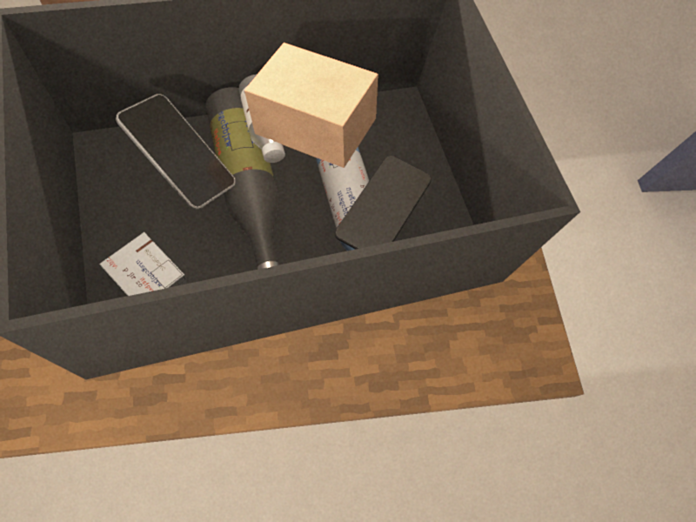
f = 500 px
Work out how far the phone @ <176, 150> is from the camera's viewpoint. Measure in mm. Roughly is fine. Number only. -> 662
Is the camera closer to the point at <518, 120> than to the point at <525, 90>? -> yes
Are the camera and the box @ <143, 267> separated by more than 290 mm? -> yes
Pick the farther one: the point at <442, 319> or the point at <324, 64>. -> point at <442, 319>
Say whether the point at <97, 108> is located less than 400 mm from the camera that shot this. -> no
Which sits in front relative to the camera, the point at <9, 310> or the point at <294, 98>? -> point at <9, 310>
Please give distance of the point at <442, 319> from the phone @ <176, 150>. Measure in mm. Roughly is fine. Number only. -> 439
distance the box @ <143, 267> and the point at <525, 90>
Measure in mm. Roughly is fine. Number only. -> 1929
